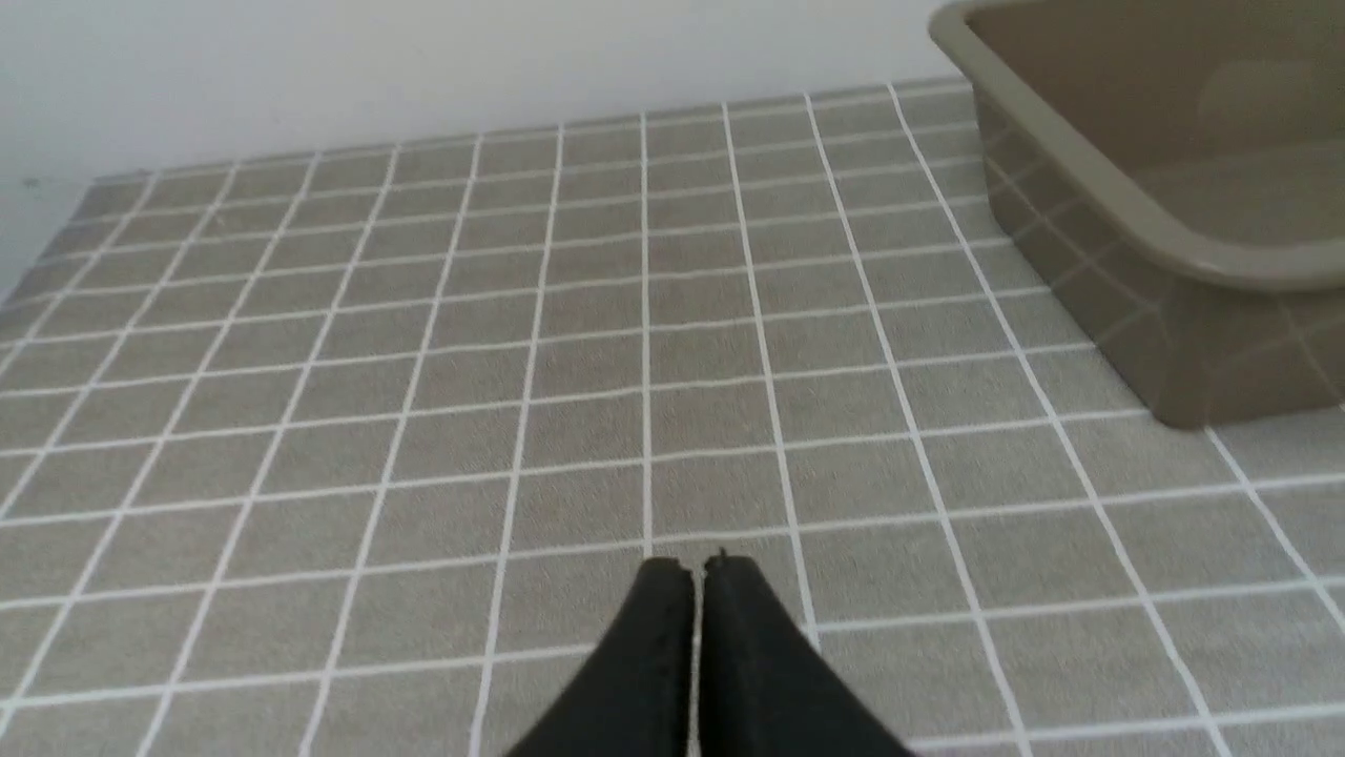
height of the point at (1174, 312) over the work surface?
56 mm

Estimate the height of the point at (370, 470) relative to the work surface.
0 mm

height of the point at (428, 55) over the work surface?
47 mm

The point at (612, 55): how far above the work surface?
35 mm

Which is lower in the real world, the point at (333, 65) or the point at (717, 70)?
the point at (717, 70)

